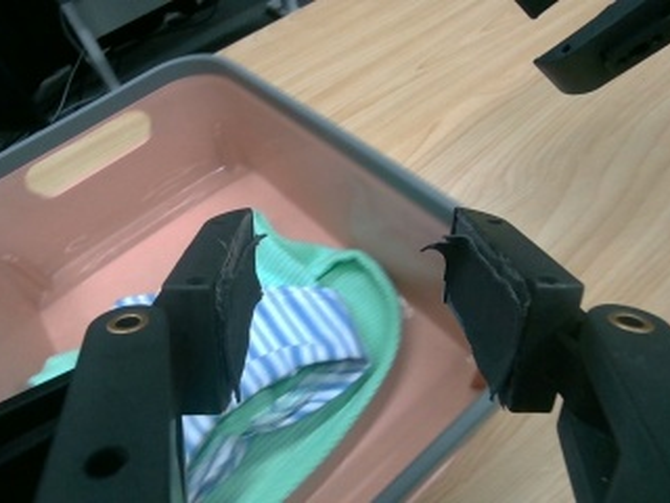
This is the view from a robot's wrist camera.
Input: Which one is farther, camera-wise: the spot at pixel column 400, row 401 or the spot at pixel column 637, row 51?
Output: the spot at pixel column 400, row 401
Input: Which one is farther, camera-wise: the spot at pixel column 239, row 229 or the spot at pixel column 622, row 302?
Output: the spot at pixel column 622, row 302
Input: Which one is farther, camera-wise: the spot at pixel column 572, row 139 or the spot at pixel column 21, row 365?
Output: the spot at pixel column 572, row 139
Input: What is the direct line distance between the spot at pixel column 400, row 401 and the spot at pixel column 21, row 365?
Output: 19.4 centimetres
Input: Depth estimate for the spot at pixel column 36, row 70, please.
Output: 170.7 centimetres
